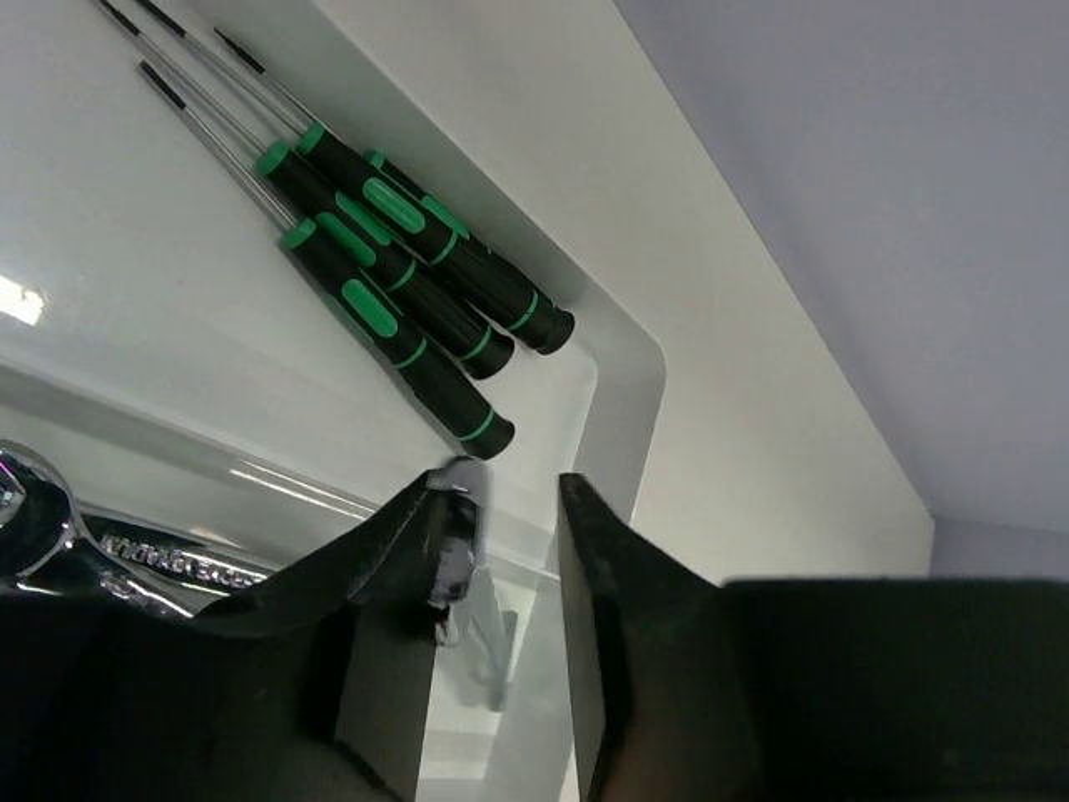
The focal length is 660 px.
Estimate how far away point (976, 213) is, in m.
0.39
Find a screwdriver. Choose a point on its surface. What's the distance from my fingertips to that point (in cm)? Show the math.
Where the fingertips would meet: at (503, 486), depth ≈ 14.9 cm
Screwdriver: at (431, 376), depth ≈ 20.9 cm
Forward = object depth - fingertip depth = 20.9 - 14.9 = 6.0 cm
Right of the fingertips ≈ -2.5 cm
Down from the fingertips ≈ -2.8 cm
Straight-line distance = √(forward² + right² + down²) = √(6.0² + (-2.5)² + (-2.8)²) = 7.1 cm
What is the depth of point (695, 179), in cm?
36.3
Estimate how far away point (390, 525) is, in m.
0.11
